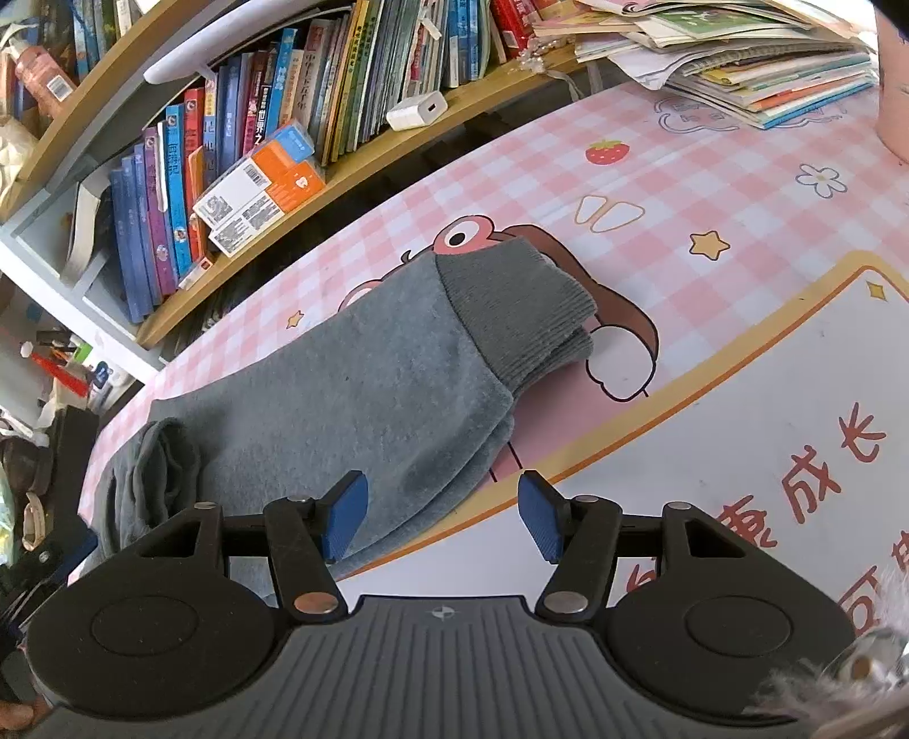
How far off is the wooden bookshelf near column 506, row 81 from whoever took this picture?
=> 373 mm
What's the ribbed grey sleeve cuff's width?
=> 54 mm
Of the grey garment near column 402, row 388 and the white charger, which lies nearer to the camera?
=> The grey garment
